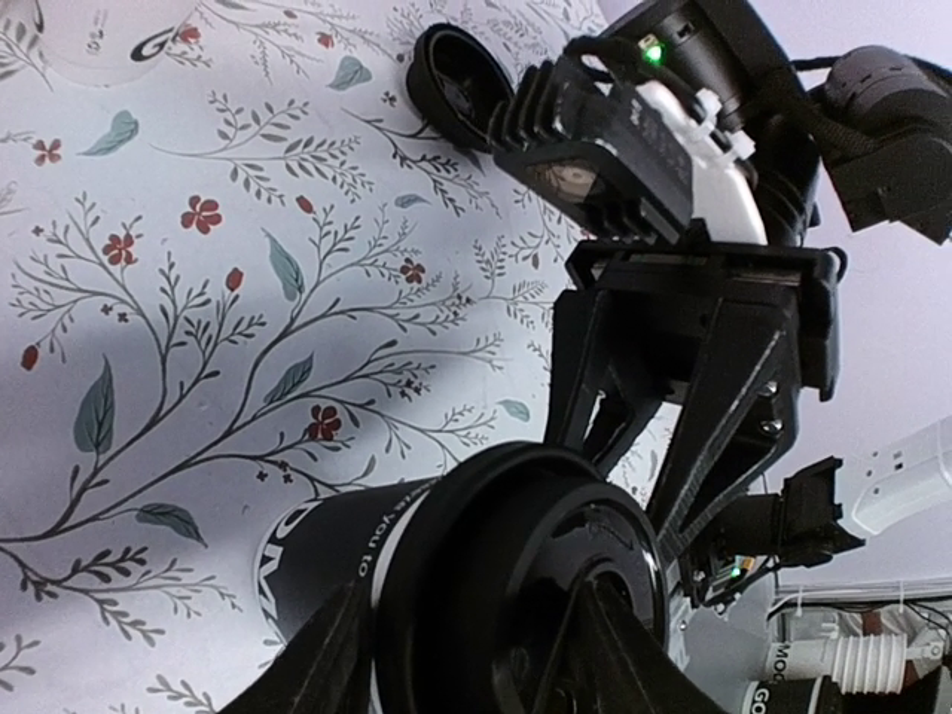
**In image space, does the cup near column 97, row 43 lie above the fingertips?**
yes

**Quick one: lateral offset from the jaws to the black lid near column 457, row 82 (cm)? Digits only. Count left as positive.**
+1.1

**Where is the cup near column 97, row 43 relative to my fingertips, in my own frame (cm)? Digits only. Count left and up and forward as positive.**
[+13.0, +13.1, +9.0]

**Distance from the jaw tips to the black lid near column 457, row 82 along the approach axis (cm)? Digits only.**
27.1

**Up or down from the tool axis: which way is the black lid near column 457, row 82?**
up

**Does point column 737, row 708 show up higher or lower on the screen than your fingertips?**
lower

